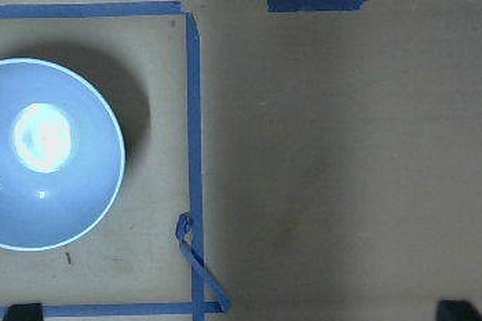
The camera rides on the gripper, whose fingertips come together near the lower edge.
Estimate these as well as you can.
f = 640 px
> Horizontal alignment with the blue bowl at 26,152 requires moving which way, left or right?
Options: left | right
left
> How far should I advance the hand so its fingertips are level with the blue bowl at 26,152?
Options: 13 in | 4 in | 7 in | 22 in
13 in
